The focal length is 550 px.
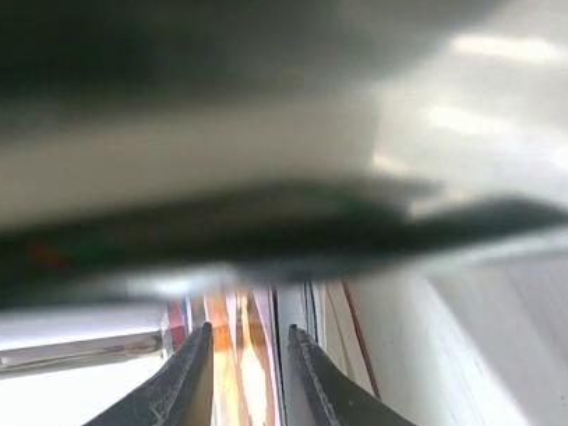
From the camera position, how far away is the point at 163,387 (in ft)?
0.302

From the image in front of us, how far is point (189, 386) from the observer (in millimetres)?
93

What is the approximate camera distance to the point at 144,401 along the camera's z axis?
0.086 m

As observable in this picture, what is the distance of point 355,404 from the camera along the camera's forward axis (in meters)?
0.084

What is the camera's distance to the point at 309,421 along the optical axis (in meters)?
0.076
